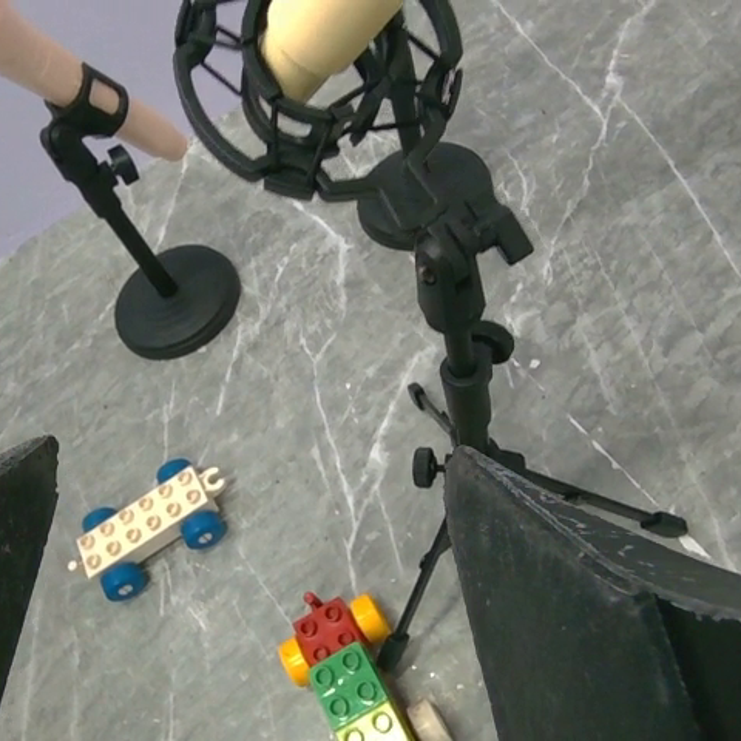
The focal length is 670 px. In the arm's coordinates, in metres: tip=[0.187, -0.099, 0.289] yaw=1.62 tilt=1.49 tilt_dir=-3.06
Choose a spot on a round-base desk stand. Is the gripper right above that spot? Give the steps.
Round-base desk stand: pixel (175, 301)
Going straight down, the gripper lands at: (424, 675)
Offset right in the image ≈ -0.174 m
Offset up in the image ≈ 0.297 m
Image right, in the arm's axes = (cos(yaw), sin(yaw)) = (cos(1.62), sin(1.62)) = (-0.049, 0.999)
Image up, in the arm's axes = (-sin(yaw), cos(yaw)) = (-0.999, -0.049)
Move = offset right × image right + offset up × image up = -0.174 × (-0.049, 0.999) + 0.297 × (-0.999, -0.049) = (-0.288, -0.188) m
Target = tip + move = (0.187, -0.099) + (-0.288, -0.188) = (-0.101, -0.287) m
Distance to move = √((-0.288)² + (-0.188)²) = 0.344 m
Lined up (within 0.02 m)? 0.344 ≥ 0.02, so no
